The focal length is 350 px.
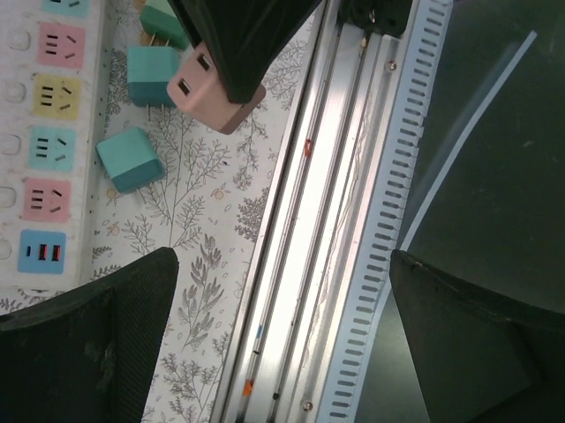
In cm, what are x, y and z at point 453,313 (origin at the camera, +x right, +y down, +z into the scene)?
(4.7, 2.7, 9.3)

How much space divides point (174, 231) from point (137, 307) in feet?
0.723

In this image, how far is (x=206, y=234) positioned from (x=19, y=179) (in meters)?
0.155

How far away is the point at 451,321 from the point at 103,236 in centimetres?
30.0

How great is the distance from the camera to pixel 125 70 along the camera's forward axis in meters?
0.313

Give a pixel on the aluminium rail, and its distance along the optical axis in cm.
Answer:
[327, 220], 34.5 cm

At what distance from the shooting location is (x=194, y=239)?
32.5 centimetres

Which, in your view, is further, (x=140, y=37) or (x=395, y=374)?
(x=395, y=374)

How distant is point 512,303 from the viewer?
87 millimetres

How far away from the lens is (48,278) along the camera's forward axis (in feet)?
0.909

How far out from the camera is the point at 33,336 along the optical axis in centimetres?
6.4

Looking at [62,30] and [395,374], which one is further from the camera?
[395,374]

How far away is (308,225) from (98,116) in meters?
0.211

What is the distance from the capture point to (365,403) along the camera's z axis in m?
0.353

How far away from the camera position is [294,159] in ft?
1.112

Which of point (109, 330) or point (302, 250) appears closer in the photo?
point (109, 330)

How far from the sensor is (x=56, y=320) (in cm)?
7.2

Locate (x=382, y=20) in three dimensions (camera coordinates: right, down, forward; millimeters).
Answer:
(104, -192, 343)

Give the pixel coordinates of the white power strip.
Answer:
(48,145)
